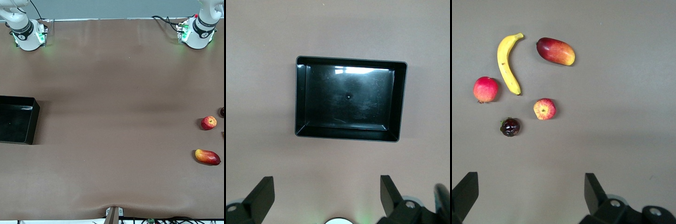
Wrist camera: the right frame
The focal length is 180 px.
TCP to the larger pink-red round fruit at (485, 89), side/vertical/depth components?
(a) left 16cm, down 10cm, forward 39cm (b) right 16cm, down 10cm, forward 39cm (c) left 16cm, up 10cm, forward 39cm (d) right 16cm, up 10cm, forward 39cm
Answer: (c) left 16cm, up 10cm, forward 39cm
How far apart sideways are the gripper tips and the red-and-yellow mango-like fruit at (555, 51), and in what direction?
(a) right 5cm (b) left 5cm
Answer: (a) right 5cm
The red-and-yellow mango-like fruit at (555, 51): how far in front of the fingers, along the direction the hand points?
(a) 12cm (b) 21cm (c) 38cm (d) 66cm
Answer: (c) 38cm
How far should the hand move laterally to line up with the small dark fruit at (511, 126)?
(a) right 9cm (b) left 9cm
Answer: (b) left 9cm
